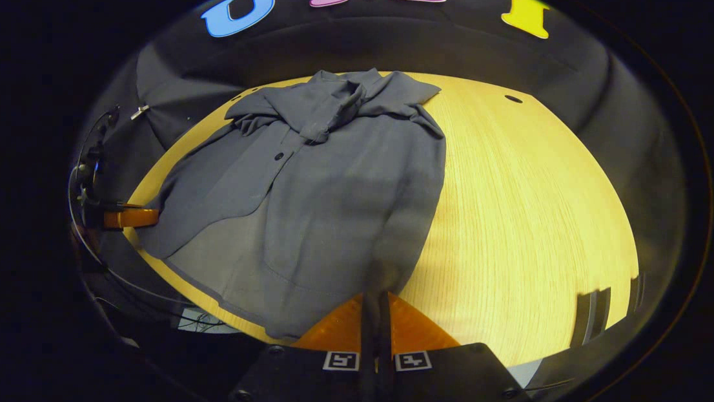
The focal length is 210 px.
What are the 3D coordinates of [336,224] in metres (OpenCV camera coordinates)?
(-0.020, 0.025, 0.197)

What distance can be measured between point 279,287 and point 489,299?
180 millimetres

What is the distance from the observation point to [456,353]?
0.173 ft

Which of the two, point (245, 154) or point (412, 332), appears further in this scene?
point (245, 154)

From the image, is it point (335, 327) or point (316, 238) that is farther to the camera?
point (316, 238)

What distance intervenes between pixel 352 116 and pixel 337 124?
0.116 ft

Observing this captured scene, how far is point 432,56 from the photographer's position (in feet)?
1.483

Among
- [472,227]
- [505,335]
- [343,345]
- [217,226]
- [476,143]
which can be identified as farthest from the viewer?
[476,143]

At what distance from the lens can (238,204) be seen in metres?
0.229

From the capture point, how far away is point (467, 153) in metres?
0.255

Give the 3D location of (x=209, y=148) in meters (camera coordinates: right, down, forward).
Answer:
(-0.328, -0.134, 0.359)

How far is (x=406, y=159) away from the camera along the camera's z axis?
0.251 metres

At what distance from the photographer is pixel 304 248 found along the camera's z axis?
7.16 inches

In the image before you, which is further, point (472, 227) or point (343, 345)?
point (472, 227)

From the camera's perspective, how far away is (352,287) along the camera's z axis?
0.152m

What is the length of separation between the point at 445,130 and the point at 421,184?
15.3 cm

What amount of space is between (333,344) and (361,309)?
0.128 ft

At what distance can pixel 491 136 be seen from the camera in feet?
0.925

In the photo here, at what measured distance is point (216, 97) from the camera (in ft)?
1.989

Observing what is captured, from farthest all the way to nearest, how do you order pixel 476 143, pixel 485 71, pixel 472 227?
pixel 485 71, pixel 476 143, pixel 472 227

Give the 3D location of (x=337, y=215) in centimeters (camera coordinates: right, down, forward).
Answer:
(-2.0, 1.6, 20.4)

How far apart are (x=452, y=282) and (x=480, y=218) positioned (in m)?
0.084

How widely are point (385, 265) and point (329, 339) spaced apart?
95 mm
